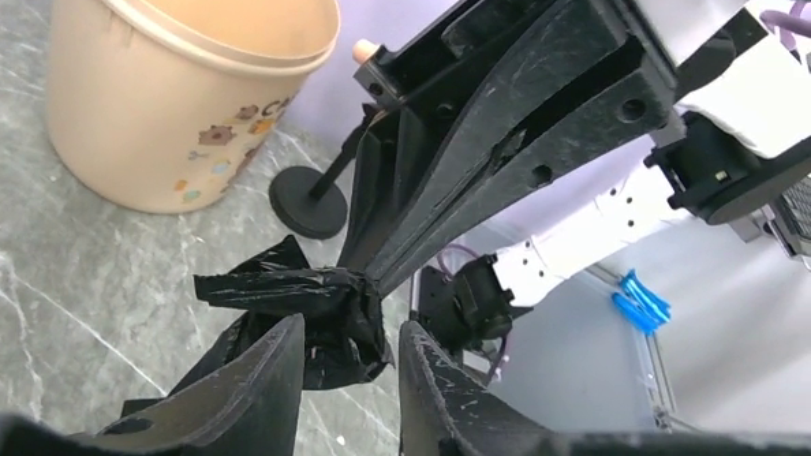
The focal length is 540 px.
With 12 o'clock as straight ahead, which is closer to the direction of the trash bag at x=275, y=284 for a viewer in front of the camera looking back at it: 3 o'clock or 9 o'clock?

3 o'clock

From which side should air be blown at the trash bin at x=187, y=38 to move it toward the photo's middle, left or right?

left

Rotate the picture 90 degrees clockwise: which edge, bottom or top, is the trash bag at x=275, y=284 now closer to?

top

